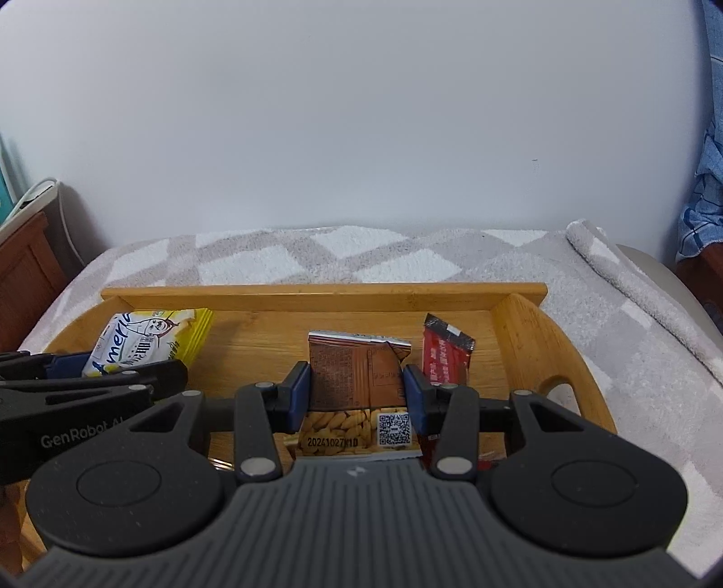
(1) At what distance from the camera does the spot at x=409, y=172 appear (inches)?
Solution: 14.3in
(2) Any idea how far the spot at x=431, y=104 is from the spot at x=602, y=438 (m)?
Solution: 0.342m
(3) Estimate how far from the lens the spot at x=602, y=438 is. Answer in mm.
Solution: 55mm
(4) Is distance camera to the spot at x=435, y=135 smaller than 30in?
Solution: Yes
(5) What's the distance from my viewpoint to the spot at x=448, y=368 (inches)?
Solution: 6.3in
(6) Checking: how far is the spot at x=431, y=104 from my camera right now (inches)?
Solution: 12.2in
